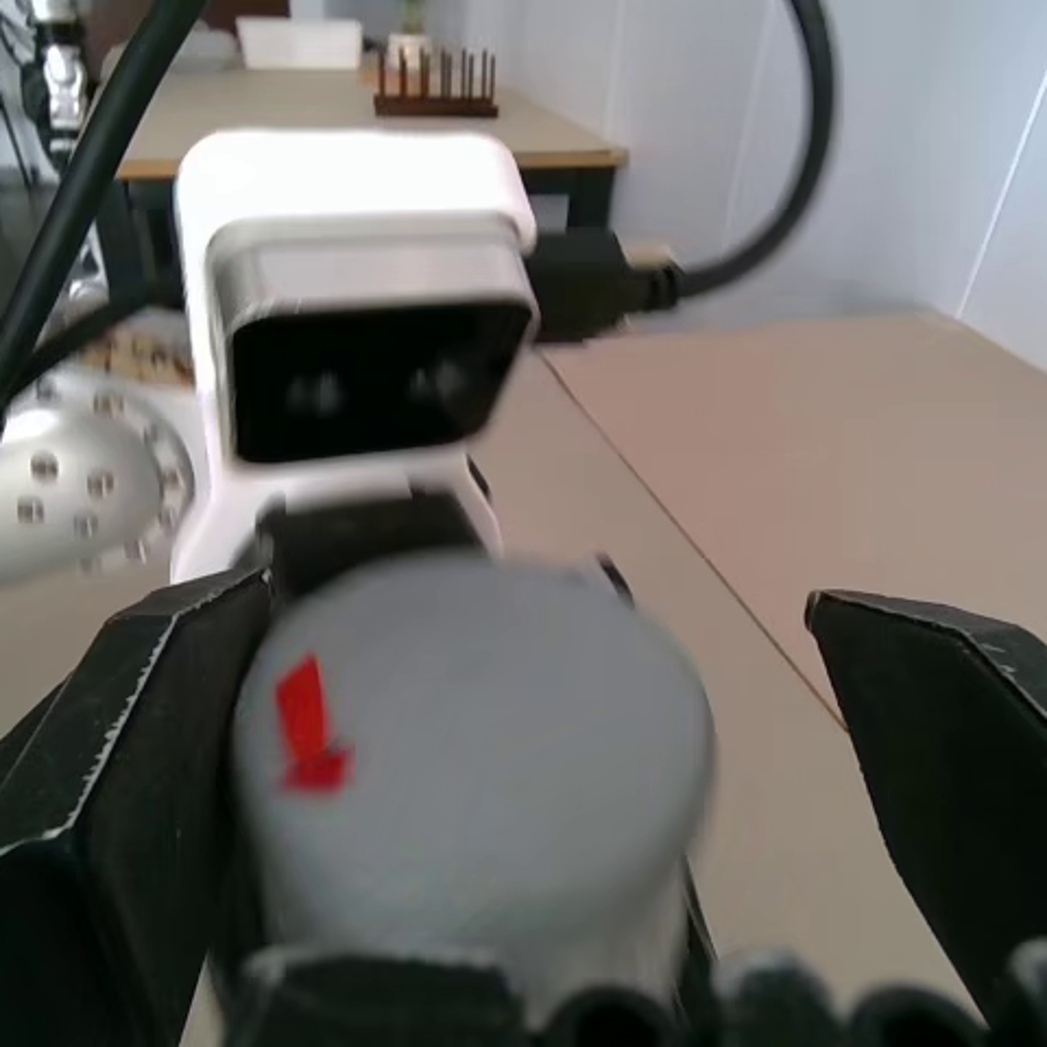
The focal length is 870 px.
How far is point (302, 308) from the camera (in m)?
0.102
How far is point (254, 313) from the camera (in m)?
0.101
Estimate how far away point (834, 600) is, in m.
0.098
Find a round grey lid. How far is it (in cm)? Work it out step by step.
Pixel: (522, 725)
Edges: (234, 748), (711, 756)
Apparent size = sqrt((711 - 234)**2 + (756 - 748)**2) = 477 px
True size ~ 4.4 cm
Depth = focal length * true size / apparent size = 870 * 4.4 / 477 = 8.0 cm
